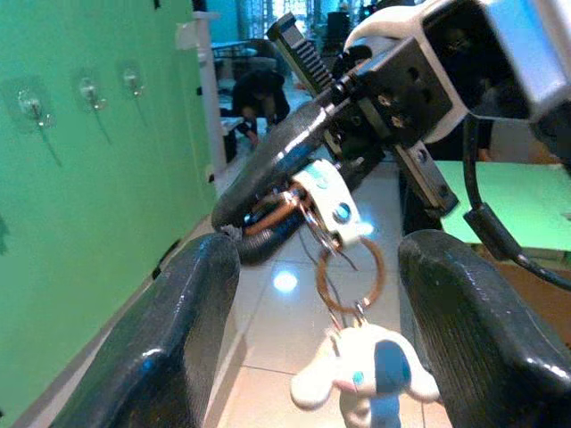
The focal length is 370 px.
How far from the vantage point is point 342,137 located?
14.6 centimetres

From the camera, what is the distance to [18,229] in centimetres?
37.7

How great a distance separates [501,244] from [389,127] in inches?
3.52

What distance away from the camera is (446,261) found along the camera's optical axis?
0.255 ft

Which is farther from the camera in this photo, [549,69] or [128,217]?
[128,217]

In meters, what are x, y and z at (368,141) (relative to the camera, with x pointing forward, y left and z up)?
(0.148, -0.033, 0.031)

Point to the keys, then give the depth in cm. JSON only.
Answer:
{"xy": [333, 234], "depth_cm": 12.3}

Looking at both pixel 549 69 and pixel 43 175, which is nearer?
pixel 549 69

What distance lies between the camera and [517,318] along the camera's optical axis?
6.1 cm

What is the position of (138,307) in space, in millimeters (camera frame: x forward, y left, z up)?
(68, 28, -17)

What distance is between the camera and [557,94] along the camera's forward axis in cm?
9.9

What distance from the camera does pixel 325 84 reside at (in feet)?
0.526

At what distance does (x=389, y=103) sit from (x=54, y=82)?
1.381 feet

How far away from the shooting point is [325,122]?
0.140 meters

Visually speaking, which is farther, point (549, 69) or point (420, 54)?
point (420, 54)

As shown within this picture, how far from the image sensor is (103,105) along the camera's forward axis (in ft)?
1.594

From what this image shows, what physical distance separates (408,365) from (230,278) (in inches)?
3.67

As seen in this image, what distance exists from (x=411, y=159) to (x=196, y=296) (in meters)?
0.111
